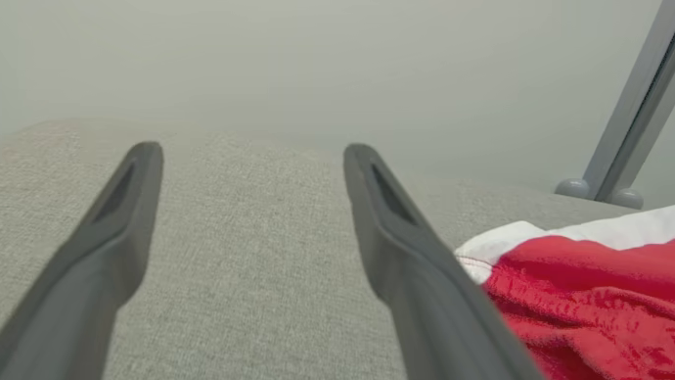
From the viewpoint of this photo, pixel (188, 85) is 27.0in away.
Between pixel (141, 10) and pixel (64, 206), the one that lies farther from the camera is pixel (141, 10).
Measured from the camera, pixel (528, 123) is 26.2in away.
The distance between the lens and pixel (59, 280) is 2.7in.
Pixel (59, 280) lies at a distance from pixel (141, 10) of about 26.2in.
The photo places pixel (645, 156) at a depth of 26.6in.
The camera depth at pixel (356, 346) is 9.4in.
